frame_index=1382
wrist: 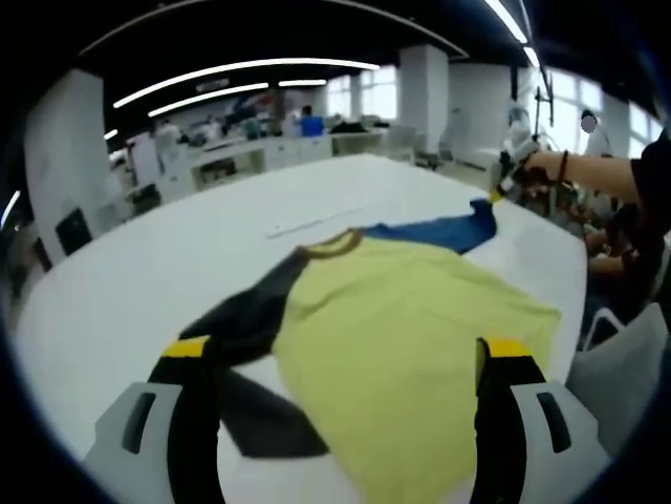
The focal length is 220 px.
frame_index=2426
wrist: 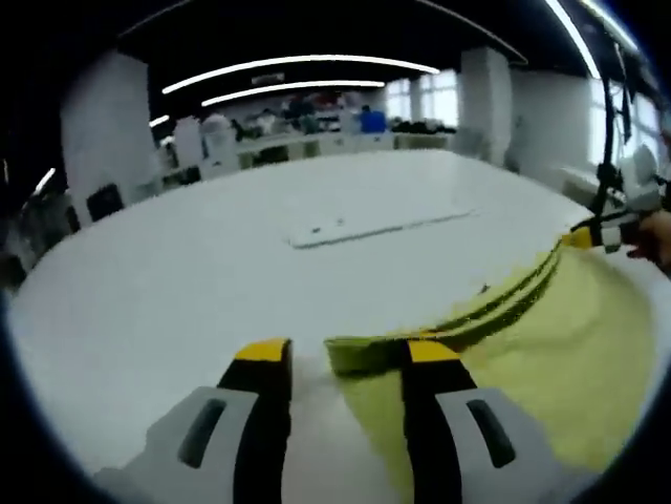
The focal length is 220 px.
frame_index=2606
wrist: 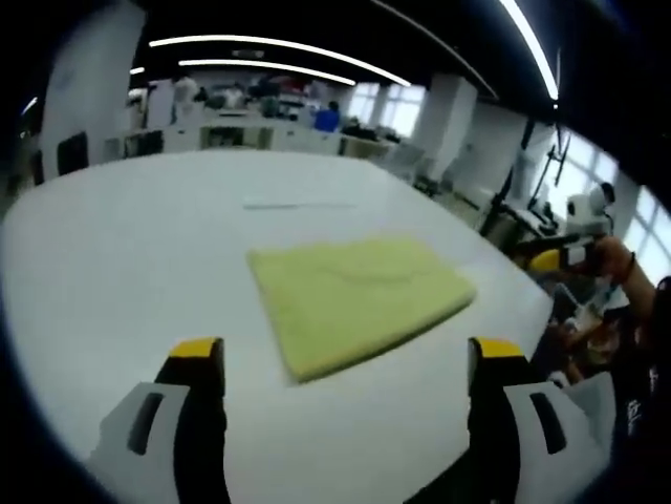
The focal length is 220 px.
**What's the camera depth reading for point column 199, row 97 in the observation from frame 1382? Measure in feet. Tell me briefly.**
Approximately 13 feet.

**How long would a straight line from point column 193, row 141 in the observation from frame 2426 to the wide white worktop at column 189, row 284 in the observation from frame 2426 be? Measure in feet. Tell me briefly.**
Estimated: 7 feet.

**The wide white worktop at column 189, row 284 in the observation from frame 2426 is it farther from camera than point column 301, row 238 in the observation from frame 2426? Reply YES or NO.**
NO.

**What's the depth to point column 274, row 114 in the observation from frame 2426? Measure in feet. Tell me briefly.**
17 feet or so.

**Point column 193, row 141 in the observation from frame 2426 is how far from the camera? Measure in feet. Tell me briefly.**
Depth: 5 feet.

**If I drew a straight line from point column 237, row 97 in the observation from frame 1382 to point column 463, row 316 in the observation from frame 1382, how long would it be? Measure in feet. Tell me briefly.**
Roughly 23 feet.

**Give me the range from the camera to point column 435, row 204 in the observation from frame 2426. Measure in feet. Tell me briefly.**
1 foot or so.

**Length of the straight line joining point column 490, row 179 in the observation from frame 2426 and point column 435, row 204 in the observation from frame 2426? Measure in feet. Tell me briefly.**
Best guess: 1 foot.

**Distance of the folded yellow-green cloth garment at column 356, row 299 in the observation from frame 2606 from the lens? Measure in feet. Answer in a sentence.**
It's roughly 1 foot from the lens.

